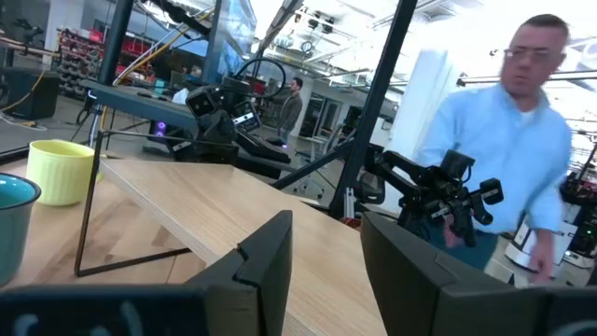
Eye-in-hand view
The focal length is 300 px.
From the tips of the fingers, how far forward along the approach axis is the teal mug? Tell me briefly. -> 206 mm more.
Is the teal mug further left than the gripper is? (Y/N) -> Y.
